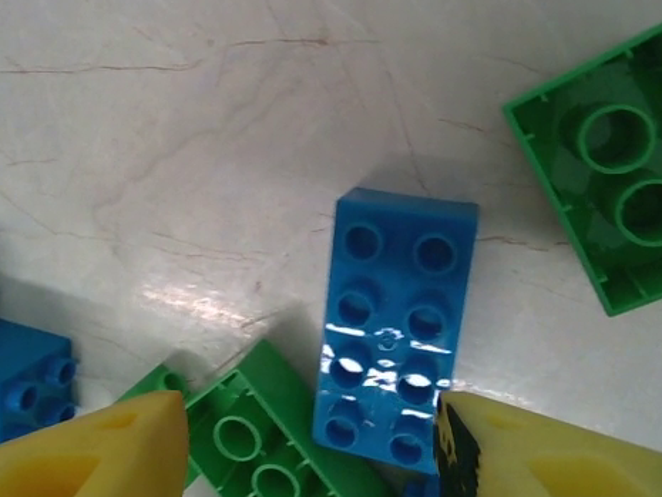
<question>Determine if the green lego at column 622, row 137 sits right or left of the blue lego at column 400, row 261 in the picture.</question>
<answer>right</answer>
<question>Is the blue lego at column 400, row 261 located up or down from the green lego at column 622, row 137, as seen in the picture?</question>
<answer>down</answer>
